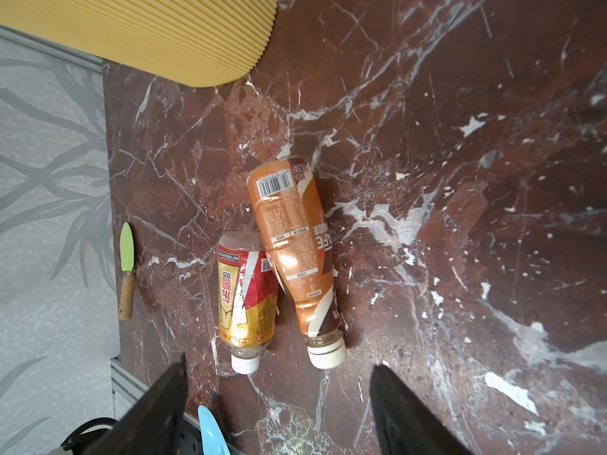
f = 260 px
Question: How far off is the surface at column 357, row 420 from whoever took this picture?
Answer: 23.1 centimeters.

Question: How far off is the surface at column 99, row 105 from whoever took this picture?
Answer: 63.7 centimeters.

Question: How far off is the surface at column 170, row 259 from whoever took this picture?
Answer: 41.4 centimeters.

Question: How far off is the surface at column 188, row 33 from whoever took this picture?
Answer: 22.2 centimeters.

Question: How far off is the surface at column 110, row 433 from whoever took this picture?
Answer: 5.7 centimeters.

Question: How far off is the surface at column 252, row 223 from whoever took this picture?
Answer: 30.0 centimeters.

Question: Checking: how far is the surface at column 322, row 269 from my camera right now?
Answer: 20.7 centimeters.

